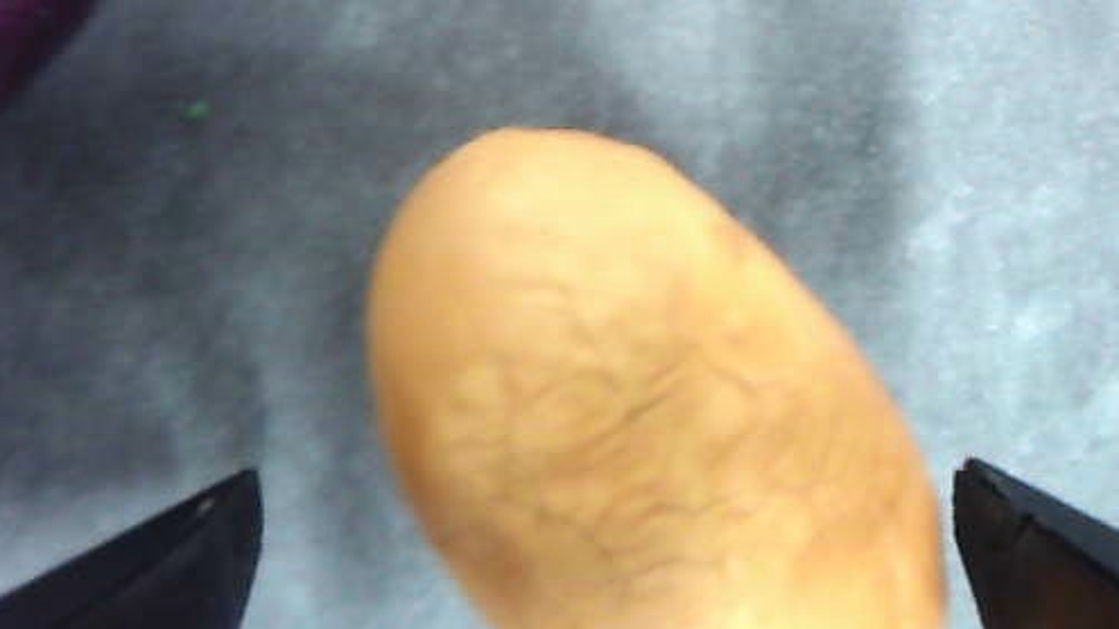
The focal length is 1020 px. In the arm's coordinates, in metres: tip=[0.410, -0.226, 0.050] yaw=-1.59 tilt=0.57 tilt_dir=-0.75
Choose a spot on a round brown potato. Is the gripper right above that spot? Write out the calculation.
Round brown potato: at (652, 458)
Where the gripper would land: (611, 498)
Offset right in the image ≈ -0.006 m (measured parallel to the ground, though from here the point appears right of the landing spot)
Offset up in the image ≈ 0.008 m
Image right, in the arm's axes = (cos(yaw), sin(yaw)) = (cos(-1.59), sin(-1.59)) = (-0.019, -1.000)
Image up, in the arm's axes = (-sin(yaw), cos(yaw)) = (1.000, -0.019)
Move = offset right × image right + offset up × image up = -0.006 × (-0.019, -1.000) + 0.008 × (1.000, -0.019) = (0.008, 0.006) m
New position = tip + move = (0.410, -0.226) + (0.008, 0.006) = (0.418, -0.220) m
Distance to move = √(0.008² + 0.006²) = 0.010 m
Lined up (within 0.02 m)? 0.010 < 0.02, so yes
